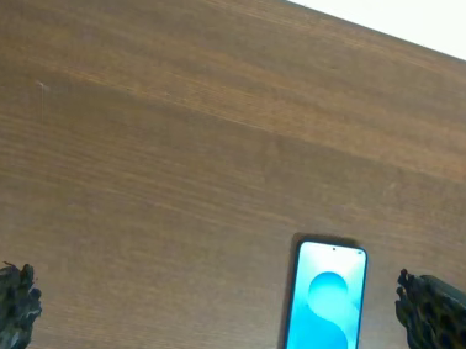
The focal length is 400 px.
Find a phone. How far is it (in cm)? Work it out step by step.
Location: (331, 265)
Endpoints: (288, 304), (360, 312)
Size in the image = sqrt((360 - 288)**2 + (312 - 304)**2) = 72 px
Real size ~ 7.7 cm
Depth = focal length * real size / size in the image = 400 * 7.7 / 72 = 42.8 cm
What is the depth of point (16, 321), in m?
0.088
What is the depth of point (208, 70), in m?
0.422
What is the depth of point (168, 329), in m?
0.380
